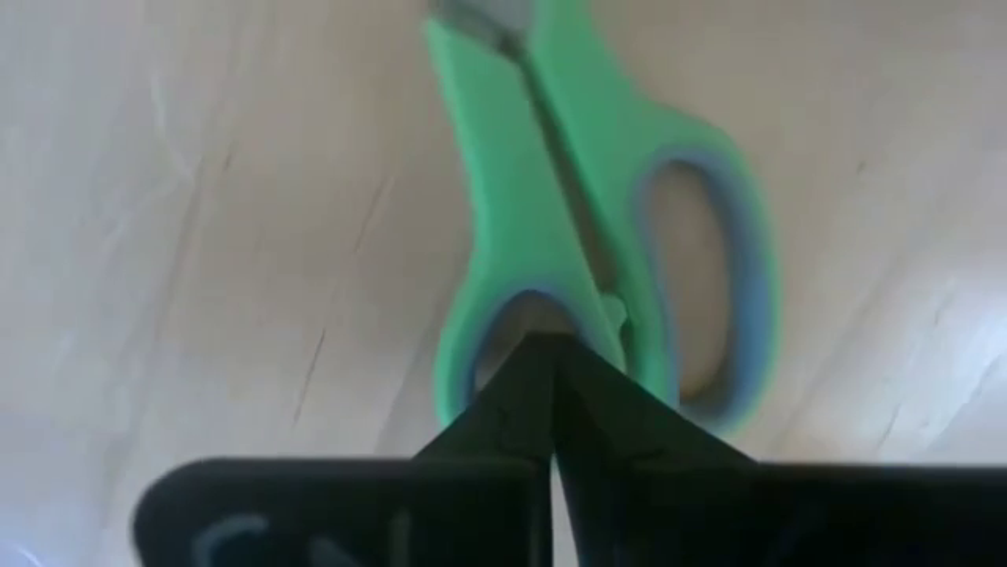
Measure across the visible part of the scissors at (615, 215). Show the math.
Physical size ≈ 6.4 cm
Edges: (474, 219), (763, 212)
Size in the image = sqrt((763 - 474)^2 + (219 - 212)^2) = 289 px
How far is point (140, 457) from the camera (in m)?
0.106
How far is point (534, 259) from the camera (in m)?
0.107
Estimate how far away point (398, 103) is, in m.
0.094
